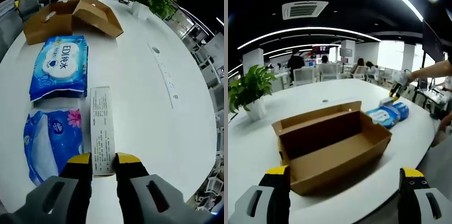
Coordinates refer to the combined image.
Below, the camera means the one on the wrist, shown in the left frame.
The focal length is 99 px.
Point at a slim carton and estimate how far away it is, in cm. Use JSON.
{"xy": [102, 128], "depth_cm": 11.2}
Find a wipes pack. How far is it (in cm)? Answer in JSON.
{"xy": [60, 65], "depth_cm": 16.1}
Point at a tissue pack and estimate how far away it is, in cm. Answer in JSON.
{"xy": [51, 144], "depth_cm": 11.0}
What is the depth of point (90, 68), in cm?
21.6
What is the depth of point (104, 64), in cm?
22.8
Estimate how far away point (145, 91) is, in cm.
23.3
